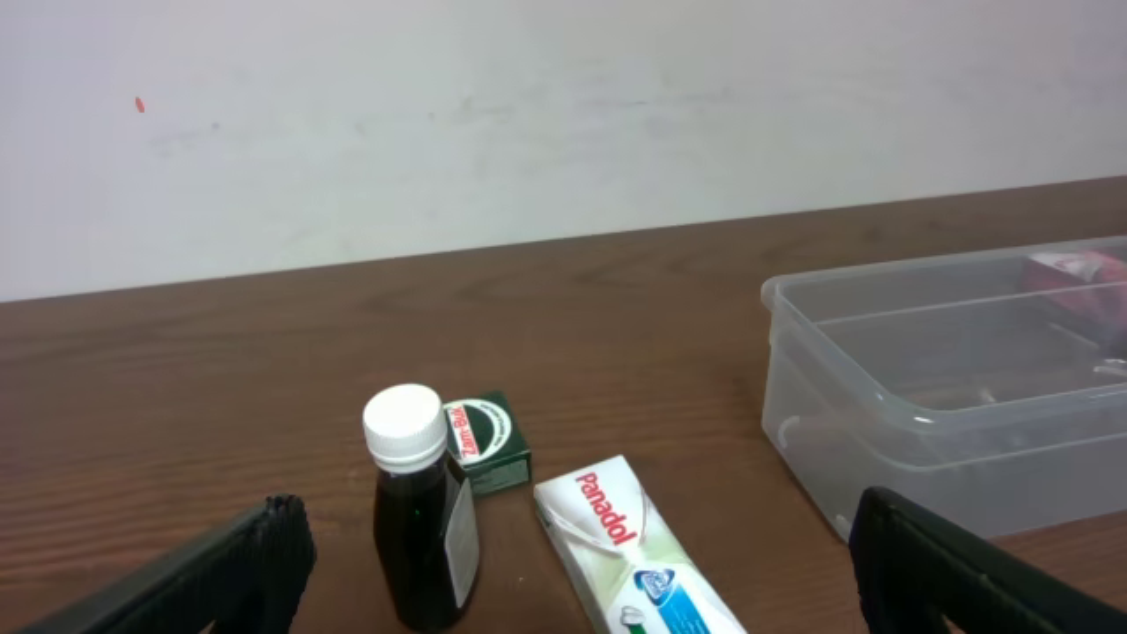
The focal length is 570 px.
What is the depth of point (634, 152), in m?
0.604
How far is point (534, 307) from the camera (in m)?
0.504
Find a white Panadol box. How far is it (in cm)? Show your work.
Position in the image: (647, 596)
Opposite edges: (582, 599), (673, 535)
Size in pixels = √((673 - 582)² + (599 - 535)²) = 111 px
Actual size ≈ 4.8 cm
Distance from the camera = focal length · actual size / size in pixels = 570 · 4.8 / 111 = 24.6 cm
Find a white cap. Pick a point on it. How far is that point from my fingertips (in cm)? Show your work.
Where the fingertips would meet: at (562, 521), depth ≈ 9.5 cm
White cap: at (405, 416), depth ≈ 20.7 cm
Ahead = object depth - fingertip depth = 20.7 - 9.5 = 11.2 cm
Right of the fingertips ≈ -5.8 cm
Down from the fingertips ≈ 0.2 cm
Distance = √(ahead² + right² + down²) = √(11.2² + (-5.8)² + 0.2²) = 12.6 cm
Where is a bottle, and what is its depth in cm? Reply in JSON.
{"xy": [425, 525], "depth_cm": 21.9}
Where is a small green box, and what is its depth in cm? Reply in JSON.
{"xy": [490, 451], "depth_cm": 31.2}
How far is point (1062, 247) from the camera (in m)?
0.341
